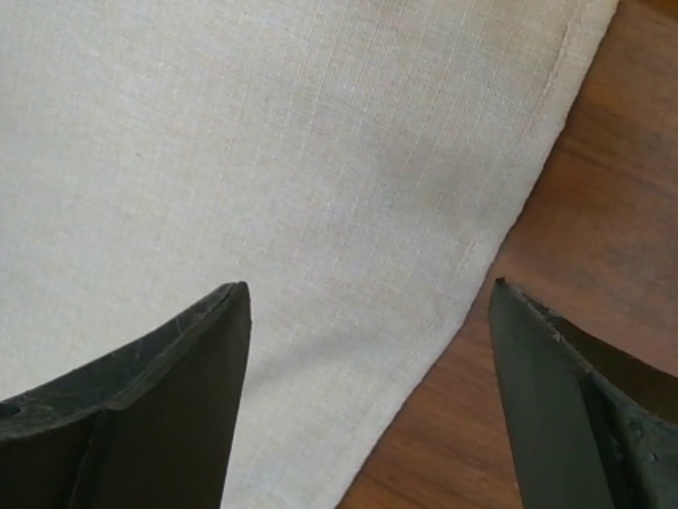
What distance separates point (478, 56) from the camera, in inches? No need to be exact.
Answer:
7 in, roughly.
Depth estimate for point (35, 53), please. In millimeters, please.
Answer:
Looks like 240 mm.
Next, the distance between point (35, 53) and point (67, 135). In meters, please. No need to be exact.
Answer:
Straight line: 0.03 m.
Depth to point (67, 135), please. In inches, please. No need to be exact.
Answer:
Somewhere near 10 in.
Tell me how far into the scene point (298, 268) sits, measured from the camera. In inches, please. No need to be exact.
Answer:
9 in from the camera.
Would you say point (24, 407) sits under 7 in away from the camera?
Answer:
yes
